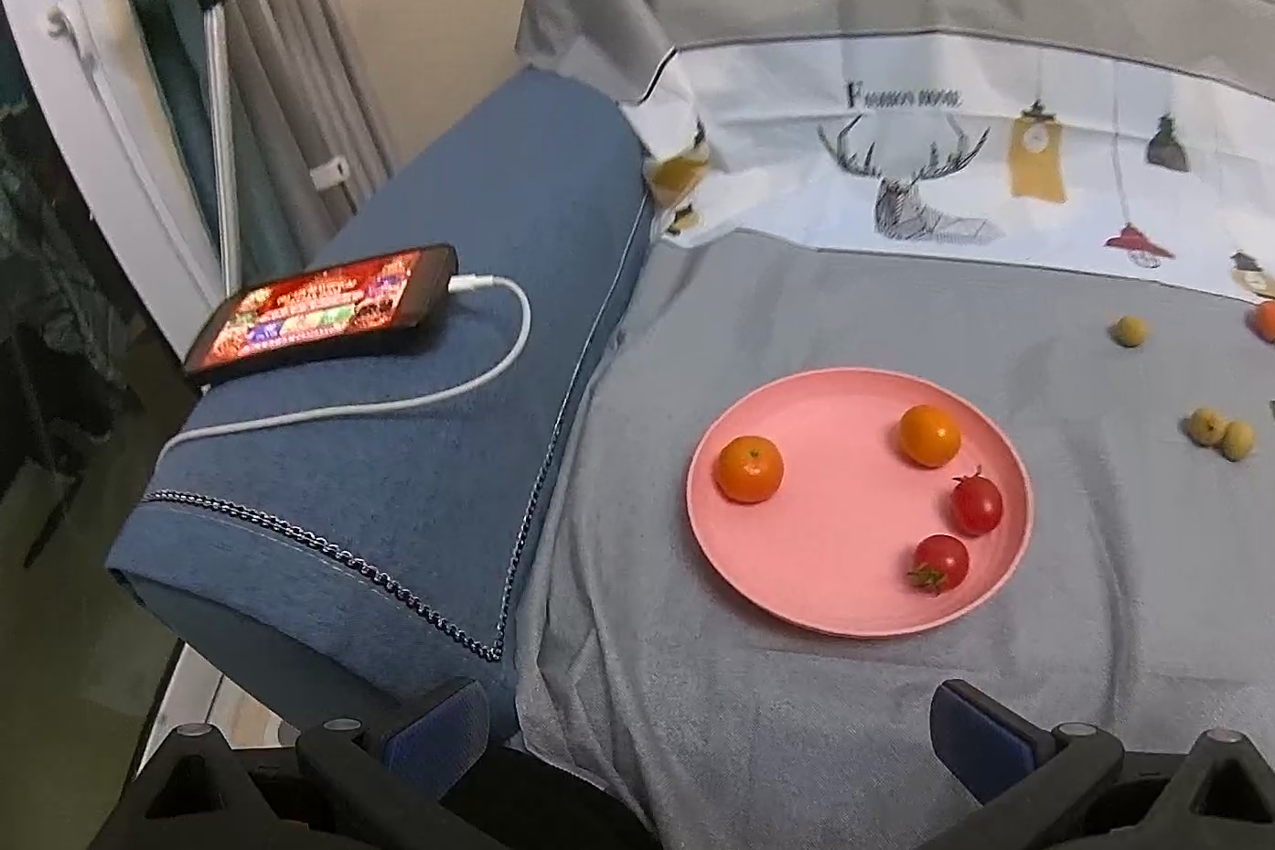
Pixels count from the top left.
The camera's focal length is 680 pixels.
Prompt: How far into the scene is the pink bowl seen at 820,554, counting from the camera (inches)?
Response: The pink bowl seen at 820,554 is at a depth of 15.0 inches.

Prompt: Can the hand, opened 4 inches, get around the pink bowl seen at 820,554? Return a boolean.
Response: false

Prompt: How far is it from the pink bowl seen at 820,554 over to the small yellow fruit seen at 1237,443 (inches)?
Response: The distance separating the pink bowl seen at 820,554 and the small yellow fruit seen at 1237,443 is roughly 12.7 inches.

